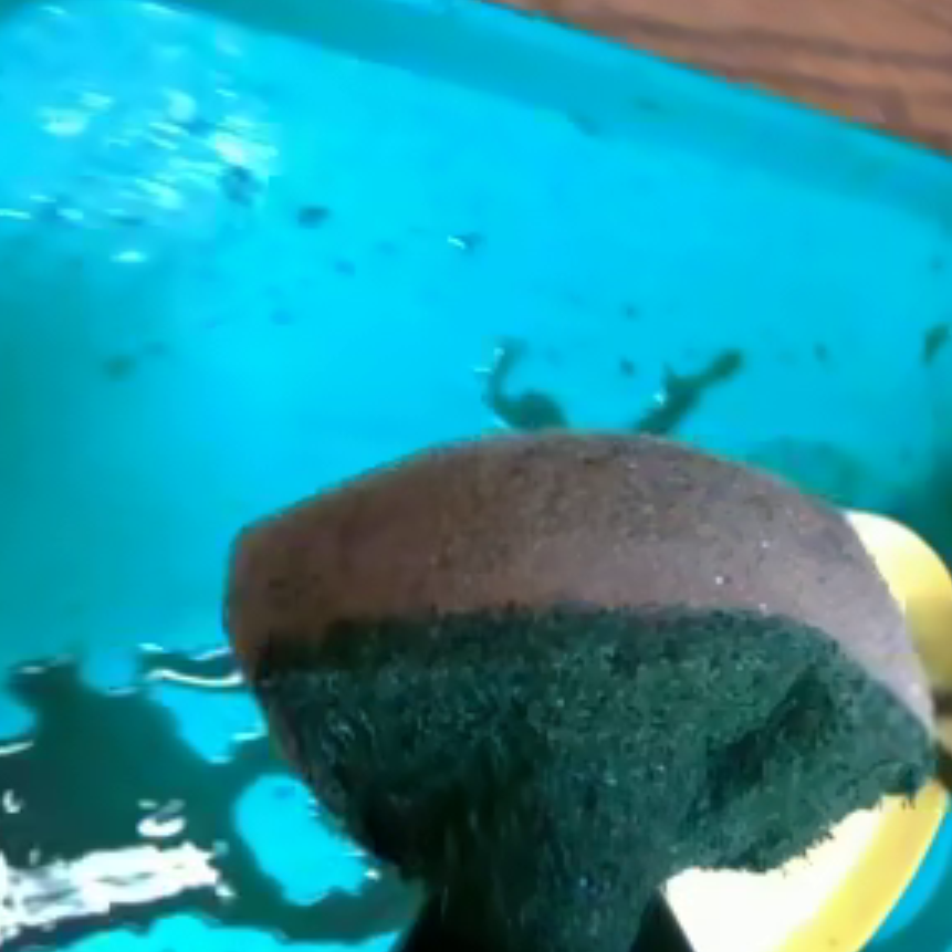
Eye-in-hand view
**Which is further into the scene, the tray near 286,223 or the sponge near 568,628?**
tray

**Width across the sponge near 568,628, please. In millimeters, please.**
43

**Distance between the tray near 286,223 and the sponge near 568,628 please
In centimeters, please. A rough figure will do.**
18

